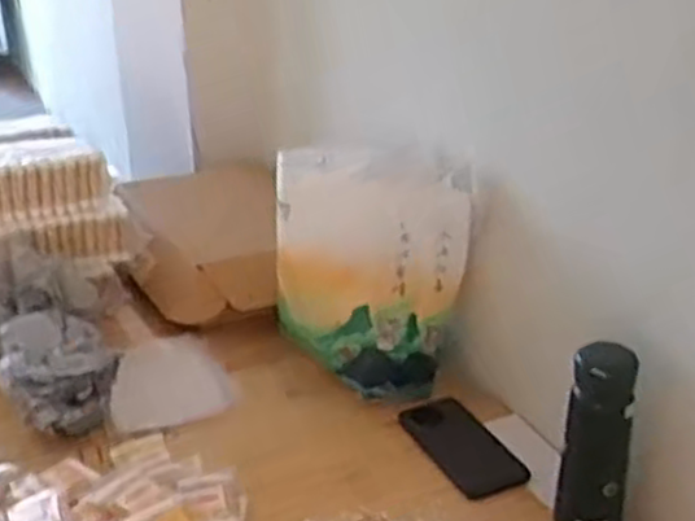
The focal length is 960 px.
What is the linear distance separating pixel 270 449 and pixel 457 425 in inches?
7.45

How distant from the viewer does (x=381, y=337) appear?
96.0cm

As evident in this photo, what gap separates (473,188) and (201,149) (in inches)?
24.41

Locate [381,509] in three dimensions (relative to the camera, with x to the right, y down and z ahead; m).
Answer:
(0.032, 0.230, 0.878)

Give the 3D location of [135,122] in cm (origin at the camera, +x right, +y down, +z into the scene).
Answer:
(-35.2, -22.9, 160.1)

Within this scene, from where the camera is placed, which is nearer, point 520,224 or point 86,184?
point 520,224

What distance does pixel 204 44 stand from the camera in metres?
1.390

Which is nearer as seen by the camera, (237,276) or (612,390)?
(612,390)

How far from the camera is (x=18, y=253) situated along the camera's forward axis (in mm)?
1088

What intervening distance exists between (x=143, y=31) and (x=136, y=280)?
49.7cm

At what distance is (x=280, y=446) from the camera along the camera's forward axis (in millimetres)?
957

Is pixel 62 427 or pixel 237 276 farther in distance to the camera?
pixel 237 276

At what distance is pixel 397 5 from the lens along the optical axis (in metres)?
1.104

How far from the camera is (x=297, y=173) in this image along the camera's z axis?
99.9 cm

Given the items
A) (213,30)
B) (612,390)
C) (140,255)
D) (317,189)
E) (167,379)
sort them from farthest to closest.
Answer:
(213,30)
(140,255)
(167,379)
(317,189)
(612,390)

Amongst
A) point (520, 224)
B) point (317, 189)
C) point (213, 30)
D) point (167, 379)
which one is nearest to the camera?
point (520, 224)

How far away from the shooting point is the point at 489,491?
85.6 centimetres

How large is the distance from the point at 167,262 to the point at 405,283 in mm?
332

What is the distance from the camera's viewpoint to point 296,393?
1.017 metres

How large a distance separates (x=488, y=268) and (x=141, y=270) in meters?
0.469

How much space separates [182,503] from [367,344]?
0.824 feet

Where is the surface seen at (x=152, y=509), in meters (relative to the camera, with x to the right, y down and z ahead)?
(-0.163, 0.209, 0.800)

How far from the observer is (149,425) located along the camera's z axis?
100.8 centimetres
